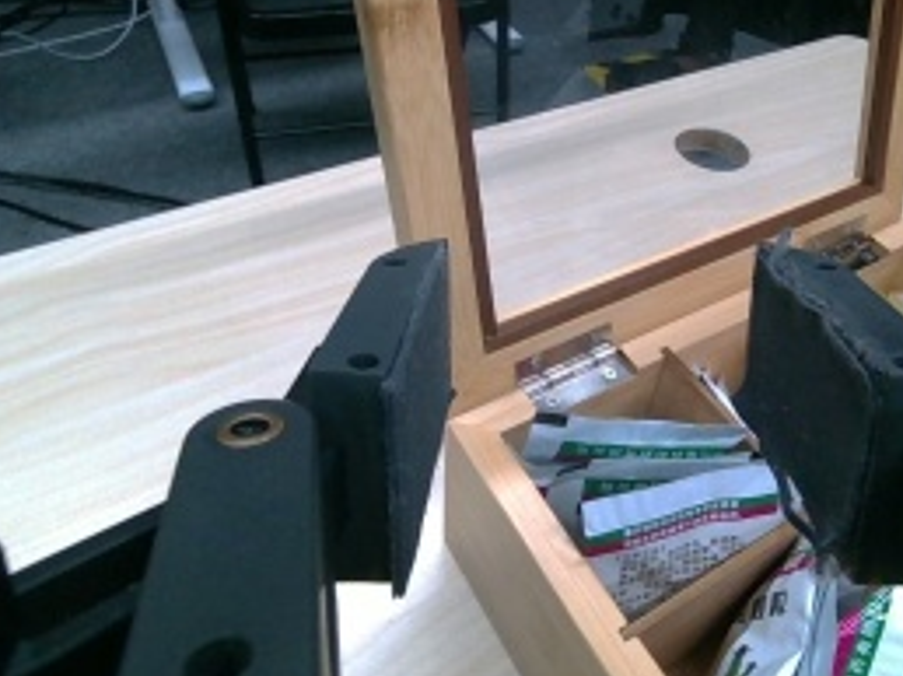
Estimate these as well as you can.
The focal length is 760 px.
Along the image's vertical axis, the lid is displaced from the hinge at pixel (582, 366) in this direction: up.
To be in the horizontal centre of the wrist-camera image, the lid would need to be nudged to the left.
